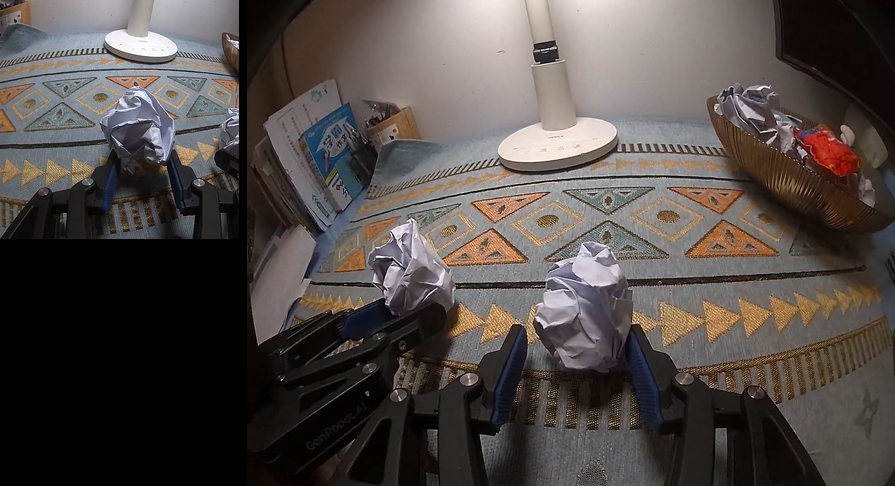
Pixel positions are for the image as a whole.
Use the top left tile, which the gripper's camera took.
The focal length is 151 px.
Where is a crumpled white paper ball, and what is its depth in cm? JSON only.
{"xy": [139, 128], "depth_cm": 9.6}
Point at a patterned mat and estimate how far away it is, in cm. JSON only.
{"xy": [46, 103], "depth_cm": 16.4}
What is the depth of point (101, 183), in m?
0.077
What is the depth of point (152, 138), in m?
0.093
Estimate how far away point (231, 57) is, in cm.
27.7
